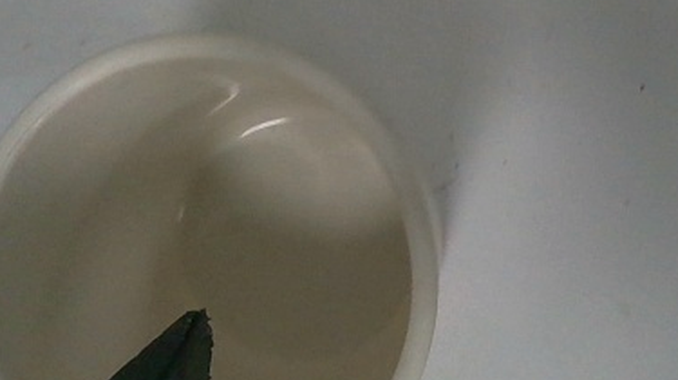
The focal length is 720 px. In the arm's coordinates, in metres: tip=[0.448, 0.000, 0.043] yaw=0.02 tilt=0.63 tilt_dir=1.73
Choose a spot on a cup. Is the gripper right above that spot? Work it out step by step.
Cup: pixel (188, 172)
Where the gripper would land: (478, 268)
Error right in the picture ~ -0.087 m
Error up in the picture ~ 0.027 m
Picture right, in the arm's axes = (cos(yaw), sin(yaw)) = (cos(0.02), sin(0.02)) = (1.000, 0.020)
Picture up, in the arm's axes = (-sin(yaw), cos(yaw)) = (-0.020, 1.000)
Move = error right * picture right + error up * picture up = -0.087 * (1.000, 0.020) + 0.027 * (-0.020, 1.000) = (-0.088, 0.025) m
Goal = tip + move = (0.448, 0.000) + (-0.088, 0.025) = (0.360, 0.025) m
Distance to move = sqrt((-0.088)**2 + 0.025**2) = 0.091 m
Lined up (within 0.02 m)? 0.091 >= 0.02, so no
